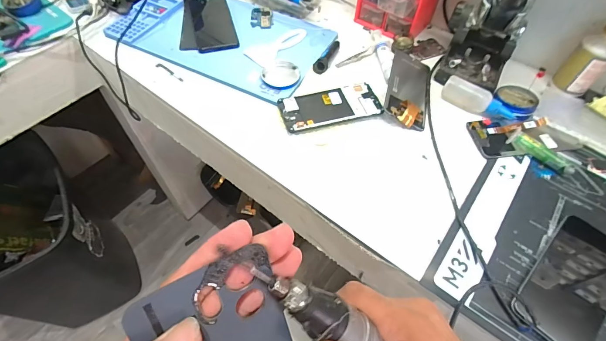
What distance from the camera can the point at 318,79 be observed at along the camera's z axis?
53.2cm

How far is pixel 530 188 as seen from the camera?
17.09 inches

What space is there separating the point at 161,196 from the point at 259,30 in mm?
892

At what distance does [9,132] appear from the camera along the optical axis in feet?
1.952

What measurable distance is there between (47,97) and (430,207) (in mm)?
701

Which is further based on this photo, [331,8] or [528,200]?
[331,8]

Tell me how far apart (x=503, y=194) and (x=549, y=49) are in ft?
0.999

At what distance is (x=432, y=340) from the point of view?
207 millimetres

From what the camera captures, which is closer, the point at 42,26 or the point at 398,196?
the point at 398,196

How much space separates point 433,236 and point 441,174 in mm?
93

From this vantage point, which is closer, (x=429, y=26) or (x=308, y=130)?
(x=308, y=130)

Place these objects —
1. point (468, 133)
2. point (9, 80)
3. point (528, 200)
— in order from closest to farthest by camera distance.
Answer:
1. point (528, 200)
2. point (468, 133)
3. point (9, 80)

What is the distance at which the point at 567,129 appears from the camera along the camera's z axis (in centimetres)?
48.0

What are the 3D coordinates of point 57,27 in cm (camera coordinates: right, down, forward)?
(-44.8, -26.1, 59.3)

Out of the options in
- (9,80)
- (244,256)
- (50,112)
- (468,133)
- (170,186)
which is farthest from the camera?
(170,186)

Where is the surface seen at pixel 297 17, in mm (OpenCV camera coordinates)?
(-11, -300, 638)

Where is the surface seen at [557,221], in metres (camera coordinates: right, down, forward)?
(0.319, 0.064, 0.408)

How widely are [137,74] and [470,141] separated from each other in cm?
53.3

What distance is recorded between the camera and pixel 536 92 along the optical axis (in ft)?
1.722

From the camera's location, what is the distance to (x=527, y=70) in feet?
1.891

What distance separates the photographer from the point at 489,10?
46.7 centimetres

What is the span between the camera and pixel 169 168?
0.992m

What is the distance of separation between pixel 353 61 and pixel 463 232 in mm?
337
